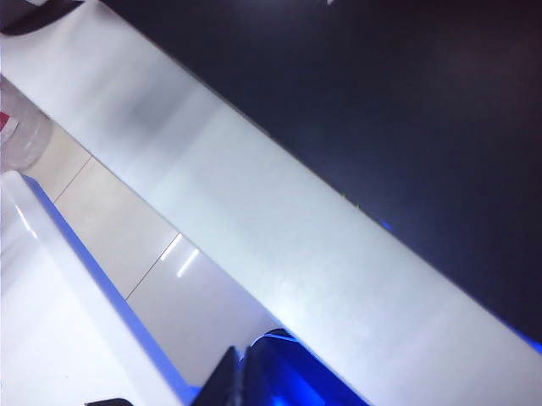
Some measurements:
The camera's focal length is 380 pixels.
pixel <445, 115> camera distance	0.15 m.
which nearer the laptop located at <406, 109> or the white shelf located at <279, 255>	The laptop.
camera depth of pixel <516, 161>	0.14 m.
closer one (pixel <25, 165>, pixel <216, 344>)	Pixel <216, 344>.
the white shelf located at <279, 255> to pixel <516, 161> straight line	0.14 m.
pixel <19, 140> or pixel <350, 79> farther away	Pixel <19, 140>.
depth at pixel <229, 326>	1.05 m.
